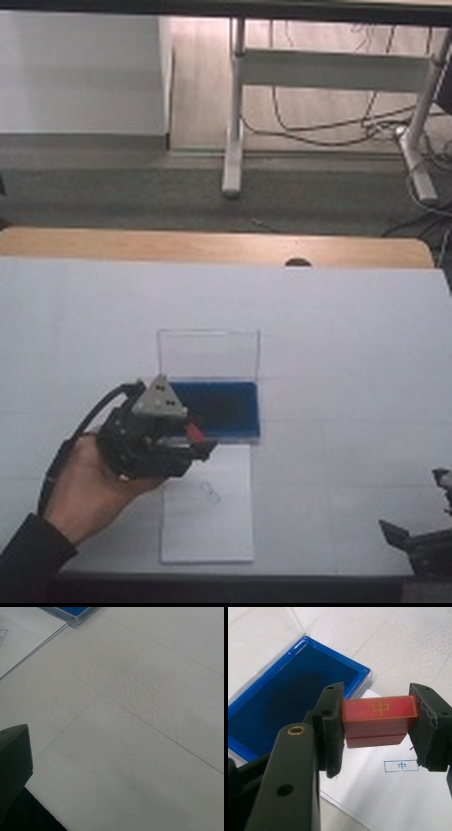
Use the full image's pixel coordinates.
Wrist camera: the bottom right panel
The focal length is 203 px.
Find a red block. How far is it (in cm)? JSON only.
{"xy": [379, 715], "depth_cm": 9.7}
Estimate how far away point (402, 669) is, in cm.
22.7
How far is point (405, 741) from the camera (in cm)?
18.7
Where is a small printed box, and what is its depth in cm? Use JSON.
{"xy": [402, 765], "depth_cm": 17.7}
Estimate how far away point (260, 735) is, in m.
0.168
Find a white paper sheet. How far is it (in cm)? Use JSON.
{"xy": [407, 798], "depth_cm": 16.5}
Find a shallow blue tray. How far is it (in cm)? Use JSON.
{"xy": [286, 698], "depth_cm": 18.5}
